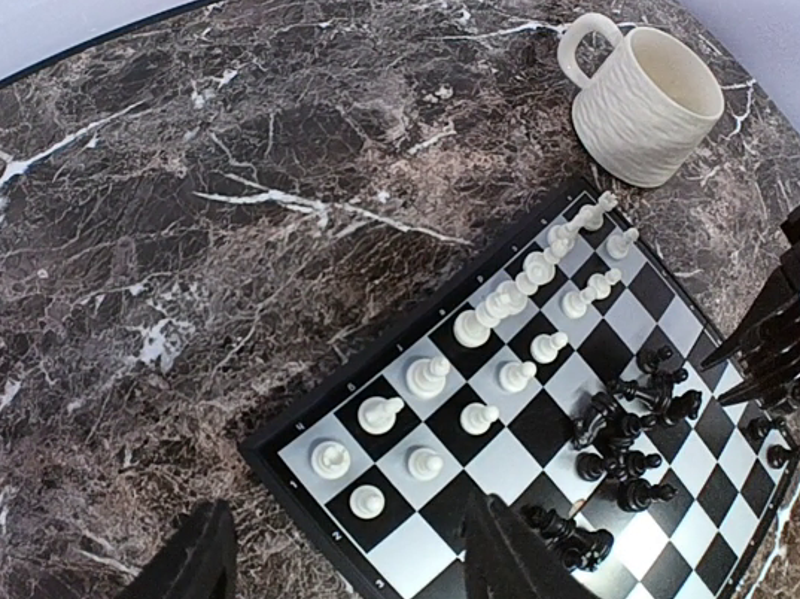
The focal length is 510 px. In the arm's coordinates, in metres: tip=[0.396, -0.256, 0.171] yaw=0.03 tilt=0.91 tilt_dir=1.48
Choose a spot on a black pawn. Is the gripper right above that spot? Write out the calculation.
Black pawn: pixel (638, 495)
Spot straight below the gripper: (305, 510)
Error right in the image: about 0.177 m
Error up in the image: about -0.010 m (as if seen from straight overhead; perspective puts the point's pixel above the landing spot)
Image right, in the arm's axes = (cos(yaw), sin(yaw)) = (cos(0.03), sin(0.03)) = (1.000, 0.030)
Image up, in the arm's axes = (-sin(yaw), cos(yaw)) = (-0.030, 1.000)
Move = error right * image right + error up * image up = 0.177 * (1.000, 0.030) + (-0.010) * (-0.030, 1.000) = (0.177, -0.005) m
Target = tip + move = (0.396, -0.256) + (0.177, -0.005) = (0.573, -0.261) m
Length of the move = sqrt(0.177^2 + (-0.005)^2) = 0.177 m
Lined up (within 0.02 m)? 0.177 >= 0.02, so no
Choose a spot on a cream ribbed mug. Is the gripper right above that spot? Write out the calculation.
Cream ribbed mug: pixel (651, 102)
Spot straight below the gripper: (305, 510)
Error right in the image: about 0.221 m
Error up in the image: about 0.223 m
Image right, in the arm's axes = (cos(yaw), sin(yaw)) = (cos(0.03), sin(0.03)) = (1.000, 0.030)
Image up, in the arm's axes = (-sin(yaw), cos(yaw)) = (-0.030, 1.000)
Move = error right * image right + error up * image up = 0.221 * (1.000, 0.030) + 0.223 * (-0.030, 1.000) = (0.214, 0.230) m
Target = tip + move = (0.396, -0.256) + (0.214, 0.230) = (0.610, -0.026) m
Length of the move = sqrt(0.214^2 + 0.230^2) = 0.314 m
Lined up (within 0.02 m)? 0.314 >= 0.02, so no
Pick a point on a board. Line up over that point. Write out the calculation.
Board: pixel (684, 552)
Spot straight below the gripper: (305, 510)
Error right in the image: about 0.220 m
Error up in the image: about -0.053 m
Image right, in the arm's axes = (cos(yaw), sin(yaw)) = (cos(0.03), sin(0.03)) = (1.000, 0.030)
Image up, in the arm's axes = (-sin(yaw), cos(yaw)) = (-0.030, 1.000)
Move = error right * image right + error up * image up = 0.220 * (1.000, 0.030) + (-0.053) * (-0.030, 1.000) = (0.222, -0.046) m
Target = tip + move = (0.396, -0.256) + (0.222, -0.046) = (0.618, -0.302) m
Length of the move = sqrt(0.222^2 + (-0.046)^2) = 0.227 m
Lined up already (within 0.02 m)? 0.227 >= 0.02, so no
